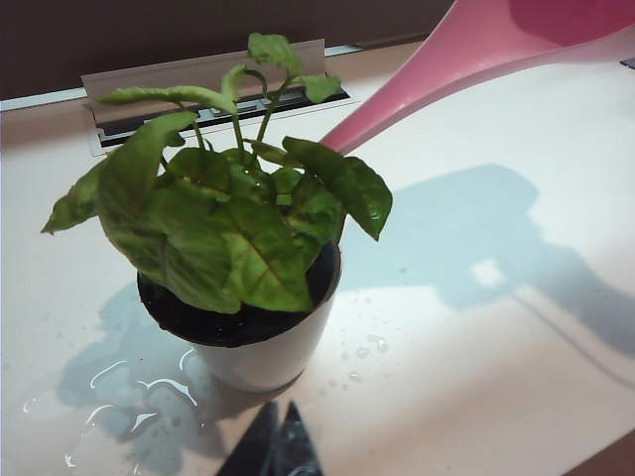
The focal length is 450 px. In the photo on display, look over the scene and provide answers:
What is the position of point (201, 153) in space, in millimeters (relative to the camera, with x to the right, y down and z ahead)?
(-68, -47, 246)

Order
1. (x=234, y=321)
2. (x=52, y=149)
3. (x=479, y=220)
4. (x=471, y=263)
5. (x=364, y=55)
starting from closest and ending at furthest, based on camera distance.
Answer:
1. (x=234, y=321)
2. (x=471, y=263)
3. (x=479, y=220)
4. (x=52, y=149)
5. (x=364, y=55)

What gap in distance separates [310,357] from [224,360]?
0.095 m

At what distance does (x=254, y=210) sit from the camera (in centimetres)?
22.4

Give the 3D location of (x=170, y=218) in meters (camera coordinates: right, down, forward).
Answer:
(-0.057, -0.008, 0.166)

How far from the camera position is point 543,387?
399 millimetres

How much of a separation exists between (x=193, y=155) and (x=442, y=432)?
0.948 feet

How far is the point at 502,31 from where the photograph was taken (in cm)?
28.2

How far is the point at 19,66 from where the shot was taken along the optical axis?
2.009ft

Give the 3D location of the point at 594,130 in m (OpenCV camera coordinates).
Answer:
(0.417, -0.169, 0.702)

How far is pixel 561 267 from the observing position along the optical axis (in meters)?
0.499

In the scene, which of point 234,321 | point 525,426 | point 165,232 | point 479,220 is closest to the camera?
point 165,232

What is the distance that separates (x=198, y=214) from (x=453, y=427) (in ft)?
0.996

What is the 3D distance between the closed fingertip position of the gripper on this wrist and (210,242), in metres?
0.088

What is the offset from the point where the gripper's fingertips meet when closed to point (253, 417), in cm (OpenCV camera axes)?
(-5.0, 10.8, 27.3)

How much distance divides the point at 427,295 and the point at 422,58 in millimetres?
254

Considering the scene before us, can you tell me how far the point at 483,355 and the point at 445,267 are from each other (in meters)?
0.107

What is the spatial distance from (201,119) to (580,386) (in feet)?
1.890

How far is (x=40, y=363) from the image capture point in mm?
390

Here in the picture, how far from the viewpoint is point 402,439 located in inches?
14.23

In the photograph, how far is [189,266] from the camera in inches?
7.04

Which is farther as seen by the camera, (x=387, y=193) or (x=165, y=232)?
(x=387, y=193)

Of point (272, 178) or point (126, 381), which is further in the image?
point (126, 381)

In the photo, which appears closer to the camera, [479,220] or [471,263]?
[471,263]

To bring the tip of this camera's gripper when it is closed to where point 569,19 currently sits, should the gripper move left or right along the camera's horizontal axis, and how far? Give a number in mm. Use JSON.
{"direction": "right", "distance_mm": 161}

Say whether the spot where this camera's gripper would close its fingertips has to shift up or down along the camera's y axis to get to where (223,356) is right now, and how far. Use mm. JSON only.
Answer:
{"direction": "down", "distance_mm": 37}

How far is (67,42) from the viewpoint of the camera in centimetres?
61.7
